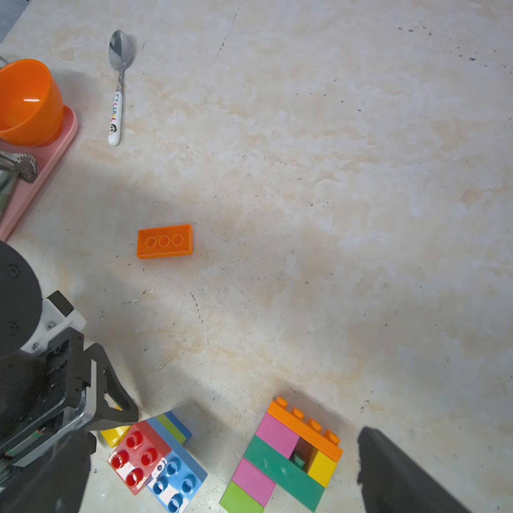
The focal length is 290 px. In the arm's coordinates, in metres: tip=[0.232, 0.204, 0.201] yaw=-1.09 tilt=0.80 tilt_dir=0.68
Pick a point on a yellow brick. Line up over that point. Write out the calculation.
Yellow brick: pixel (322, 465)
Going straight down, the gripper lands at: (264, 396)
Error right in the picture ≈ 0.045 m
Error up in the picture ≈ -0.044 m
Picture right, in the arm's axes = (cos(yaw), sin(yaw)) = (cos(-1.09), sin(-1.09)) = (0.462, -0.887)
Picture up, in the arm's axes = (-sin(yaw), cos(yaw)) = (0.887, 0.462)
Move = error right × picture right + error up × picture up = 0.045 × (0.462, -0.887) + (-0.044) × (0.887, 0.462) = (-0.018, -0.060) m
New position = tip + move = (0.232, 0.204) + (-0.018, -0.060) = (0.214, 0.144) m
Length of the move = √((-0.018)² + (-0.060)²) = 0.063 m
Lined up to begin with (within 0.02 m)? 0.063 ≥ 0.02, so no
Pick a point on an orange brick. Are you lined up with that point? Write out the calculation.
Orange brick: pixel (168, 241)
Going straight down, the gripper lands at: (264, 396)
Error right in the picture ≈ -0.101 m
Error up in the picture ≈ 0.148 m
Picture right, in the arm's axes = (cos(yaw), sin(yaw)) = (cos(-1.09), sin(-1.09)) = (0.462, -0.887)
Picture up, in the arm's axes = (-sin(yaw), cos(yaw)) = (0.887, 0.462)
Move = error right × picture right + error up × picture up = -0.101 × (0.462, -0.887) + 0.148 × (0.887, 0.462) = (0.085, 0.158) m
New position = tip + move = (0.232, 0.204) + (0.085, 0.158) = (0.317, 0.362) m
Length of the move = √(0.085² + 0.158²) = 0.179 m
Lined up (within 0.02 m)? 0.179 ≥ 0.02, so no
